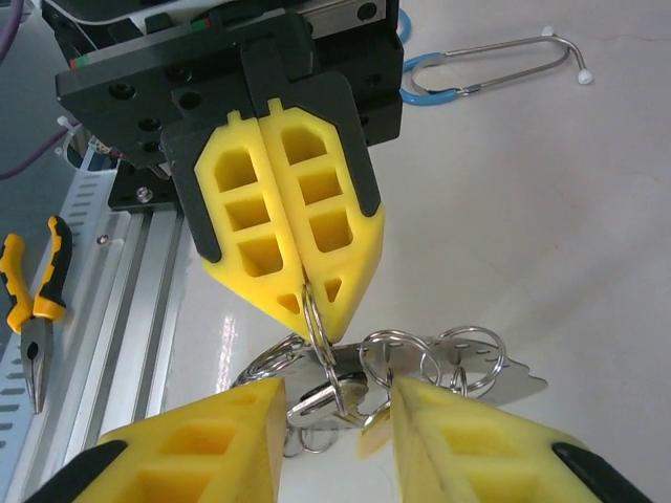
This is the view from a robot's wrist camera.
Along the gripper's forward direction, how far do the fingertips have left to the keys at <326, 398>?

19 millimeters forward.

